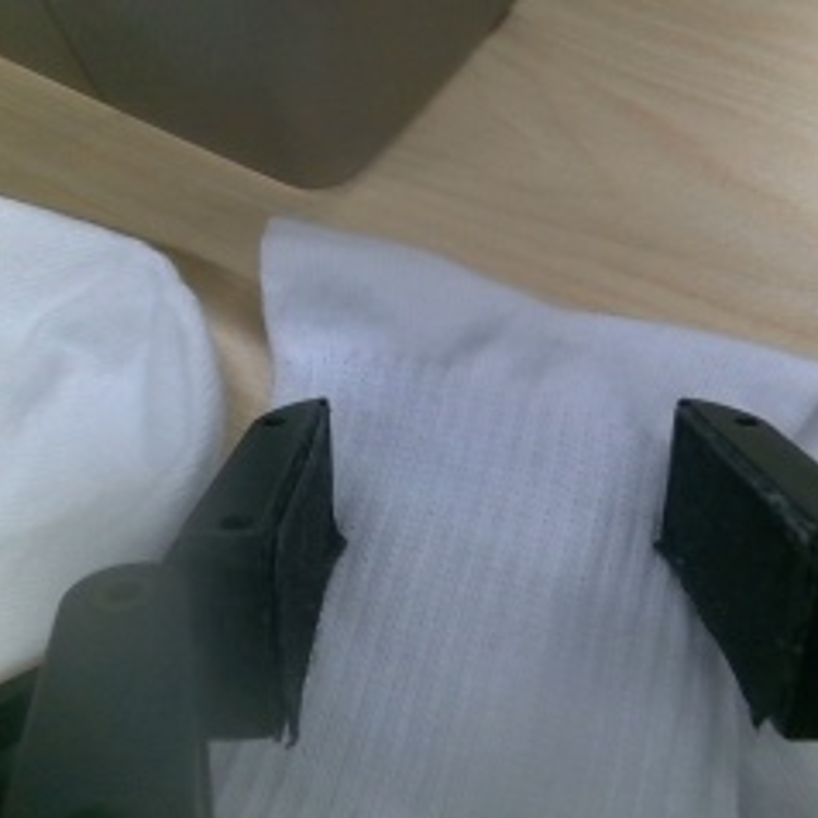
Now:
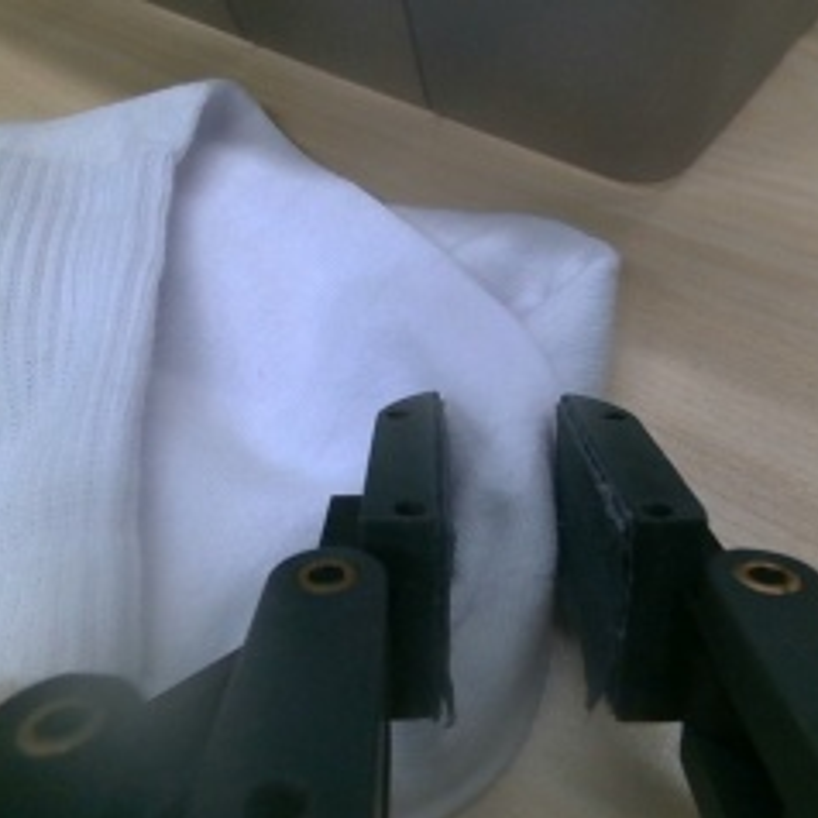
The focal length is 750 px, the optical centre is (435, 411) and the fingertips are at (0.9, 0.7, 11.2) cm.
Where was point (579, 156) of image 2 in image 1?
[252, 160]
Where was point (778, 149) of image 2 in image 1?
[453, 153]
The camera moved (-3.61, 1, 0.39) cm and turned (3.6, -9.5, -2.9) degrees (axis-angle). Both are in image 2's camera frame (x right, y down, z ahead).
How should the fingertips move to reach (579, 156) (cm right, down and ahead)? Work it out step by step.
Match in image 1: (252, 160)
Lens distortion: small
Without the rotation = (252, 160) rotated by (-3.6, 9.5, 2.9) degrees = (393, 211)
Disparity in x = 393 - 579 = -186 px
Pixels from centre = 393 - 435 = -42 px
Depth = (focal length * move right - pixels from centre * move ahead) / disparity = (750 * (-3.61) - (-42) * 0.39) / (-186) = (-2707.5 - (-16.38)) / (-186) = -2691.12 / (-186) = 14.5 cm
Right of the camera = (x - centre x) * depth / focal length = (579 - 435) * 14.5 / 750 = 2.8 cm
Down from the camera = (y - centre y) * depth / focal length = (156 - 411) * 14.5 / 750 = -4.9 cm
From the fingertips = (right, down, depth) - fingertips = (2.8, -4.9, 14.5) - (0.9, 0.7, 11.2) = (1.9, -5.6, 3.3) cm
Would the fingertips close on that exact spot? no
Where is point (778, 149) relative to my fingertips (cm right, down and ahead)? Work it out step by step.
Match in image 1: (453, 153)
Lens distortion: small
Without the rotation = (453, 153) rotated by (-3.6, 9.5, 2.9) degrees = (589, 205)
Disparity in x = 589 - 778 = -189 px
Pixels from centre = 589 - 435 = 154 px
Depth = (focal length * move right - pixels from centre * move ahead) / disparity = (750 * (-3.61) - 154 * 0.39) / (-189) = (-2707.5 - 60.06) / (-189) = -2767.56 / (-189) = 14.6 cm
Right of the camera = (x - centre x) * depth / focal length = (778 - 435) * 14.6 / 750 = 6.7 cm
Down from the camera = (y - centre y) * depth / focal length = (149 - 411) * 14.6 / 750 = -5.1 cm
From the fingertips = (right, down, depth) - fingertips = (6.7, -5.1, 14.6) - (0.9, 0.7, 11.2) = (5.8, -5.8, 3.4) cm
Would the fingertips close on that exact spot? no
